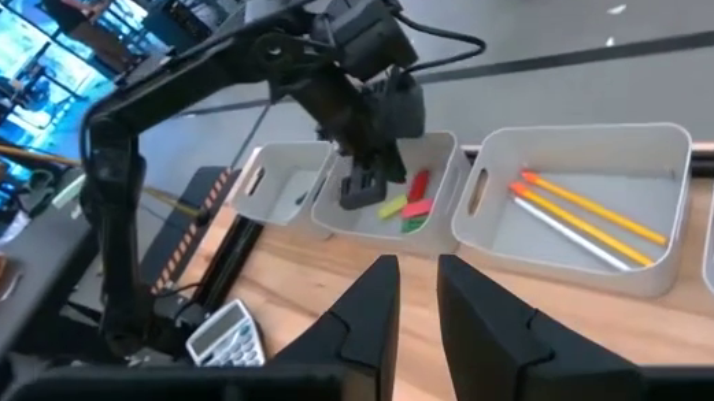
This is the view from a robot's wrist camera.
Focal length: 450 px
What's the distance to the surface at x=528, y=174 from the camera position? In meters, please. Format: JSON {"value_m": 0.511}
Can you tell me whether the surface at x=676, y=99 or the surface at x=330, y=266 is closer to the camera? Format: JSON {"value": "surface at x=330, y=266"}
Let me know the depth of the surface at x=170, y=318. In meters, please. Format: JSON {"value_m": 0.740}
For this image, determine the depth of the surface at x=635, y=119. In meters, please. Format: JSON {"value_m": 1.380}
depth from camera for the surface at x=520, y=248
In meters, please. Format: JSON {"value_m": 0.478}
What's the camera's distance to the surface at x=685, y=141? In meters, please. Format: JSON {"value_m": 0.344}
